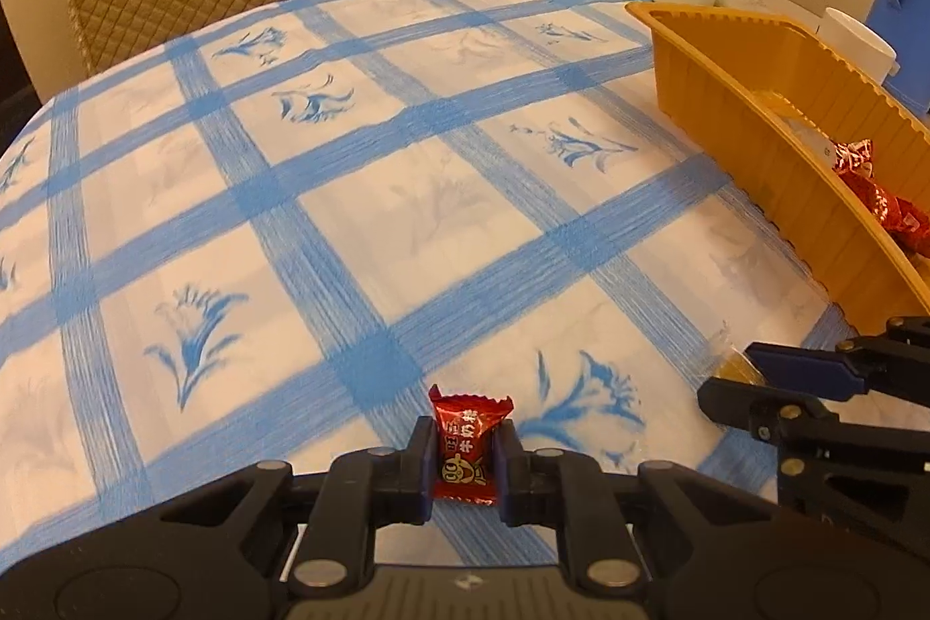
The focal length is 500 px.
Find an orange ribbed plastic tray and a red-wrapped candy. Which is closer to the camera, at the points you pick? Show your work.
Orange ribbed plastic tray: at (750, 78), depth ≈ 32.8 cm
Red-wrapped candy: at (467, 421), depth ≈ 14.6 cm
Comparison: 14.6 < 32.8
Answer: red-wrapped candy
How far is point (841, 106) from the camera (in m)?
0.30
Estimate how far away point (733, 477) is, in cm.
16.8
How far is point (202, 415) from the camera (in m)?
0.17
